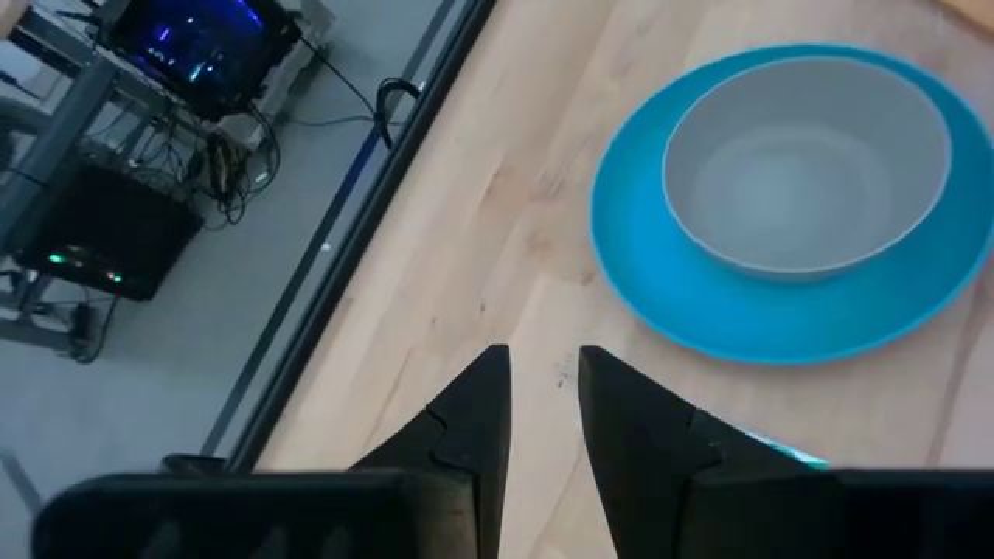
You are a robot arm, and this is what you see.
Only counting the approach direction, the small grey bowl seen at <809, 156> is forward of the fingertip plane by 27.8 centimetres.
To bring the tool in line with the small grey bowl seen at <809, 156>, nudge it right.
